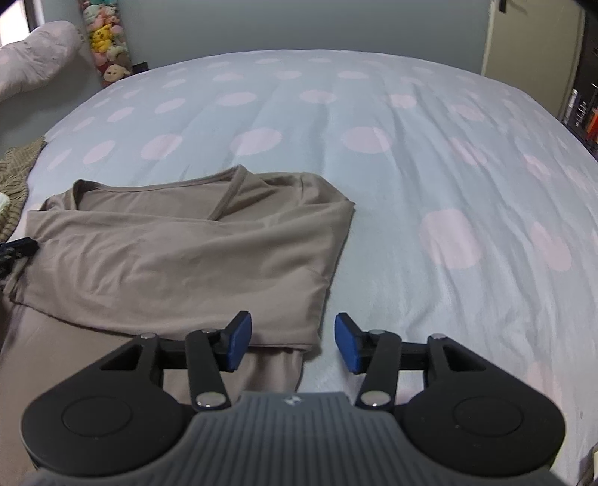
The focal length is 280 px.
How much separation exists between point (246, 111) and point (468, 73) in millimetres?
797

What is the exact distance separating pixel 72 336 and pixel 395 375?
0.260 meters

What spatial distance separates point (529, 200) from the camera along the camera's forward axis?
26.4 cm

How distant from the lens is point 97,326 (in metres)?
0.193

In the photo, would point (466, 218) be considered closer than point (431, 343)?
No

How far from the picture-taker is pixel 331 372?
0.565ft

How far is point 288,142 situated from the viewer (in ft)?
1.129

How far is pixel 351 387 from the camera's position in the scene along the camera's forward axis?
165 millimetres

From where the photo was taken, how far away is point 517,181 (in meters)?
0.288

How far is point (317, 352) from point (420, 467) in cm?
15.0

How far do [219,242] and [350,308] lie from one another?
0.398 feet

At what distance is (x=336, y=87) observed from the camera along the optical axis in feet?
1.582

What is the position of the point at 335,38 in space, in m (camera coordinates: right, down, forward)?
(0.240, -1.175, 1.207)

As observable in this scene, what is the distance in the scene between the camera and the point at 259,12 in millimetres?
1141

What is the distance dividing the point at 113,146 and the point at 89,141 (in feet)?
0.391

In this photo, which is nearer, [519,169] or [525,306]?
[525,306]

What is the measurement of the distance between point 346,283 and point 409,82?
0.557 metres

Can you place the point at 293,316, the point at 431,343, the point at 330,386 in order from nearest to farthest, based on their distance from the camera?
1. the point at 431,343
2. the point at 330,386
3. the point at 293,316

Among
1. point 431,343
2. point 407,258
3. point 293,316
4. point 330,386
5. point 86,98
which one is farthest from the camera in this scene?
point 86,98

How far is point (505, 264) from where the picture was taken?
0.211 m

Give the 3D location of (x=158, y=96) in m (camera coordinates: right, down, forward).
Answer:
(-0.318, -0.372, 0.542)

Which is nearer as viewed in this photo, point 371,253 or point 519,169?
point 371,253

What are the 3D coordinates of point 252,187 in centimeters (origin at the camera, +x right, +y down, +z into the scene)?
(-4.0, -6.7, 28.0)
